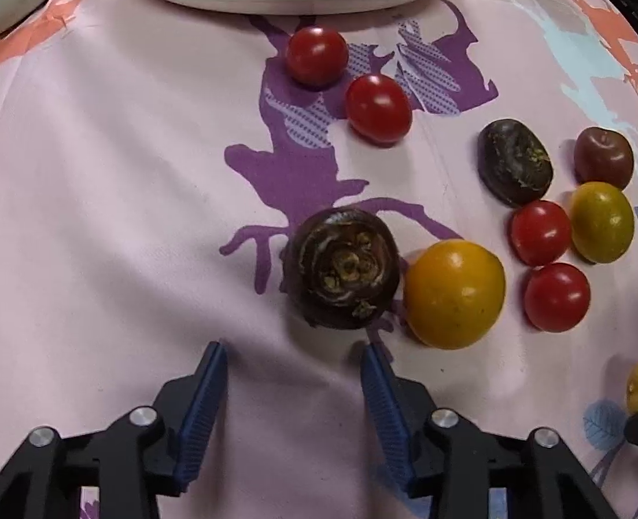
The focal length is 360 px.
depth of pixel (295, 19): 18 cm
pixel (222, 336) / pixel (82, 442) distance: 7 cm
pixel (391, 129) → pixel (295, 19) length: 11 cm
